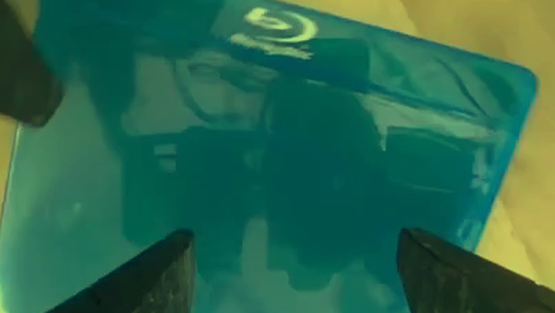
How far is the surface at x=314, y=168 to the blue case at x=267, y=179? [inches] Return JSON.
{"result_in": 0.5}
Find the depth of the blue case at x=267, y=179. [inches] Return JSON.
{"result_in": 5.0}
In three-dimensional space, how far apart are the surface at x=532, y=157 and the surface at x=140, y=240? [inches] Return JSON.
{"result_in": 4.6}
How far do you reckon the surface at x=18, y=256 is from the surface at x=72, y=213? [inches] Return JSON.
{"result_in": 1.0}
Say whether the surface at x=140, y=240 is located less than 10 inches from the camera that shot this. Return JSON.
{"result": true}
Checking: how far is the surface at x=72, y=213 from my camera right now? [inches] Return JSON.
{"result_in": 5.3}
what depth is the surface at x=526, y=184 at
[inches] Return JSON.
{"result_in": 5.1}
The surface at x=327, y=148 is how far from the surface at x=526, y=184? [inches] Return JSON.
{"result_in": 2.3}
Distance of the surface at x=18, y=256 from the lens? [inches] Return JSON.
{"result_in": 5.4}
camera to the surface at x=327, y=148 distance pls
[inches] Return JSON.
{"result_in": 5.0}
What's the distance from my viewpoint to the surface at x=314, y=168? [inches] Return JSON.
{"result_in": 5.0}
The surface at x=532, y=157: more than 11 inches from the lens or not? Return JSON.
{"result": false}
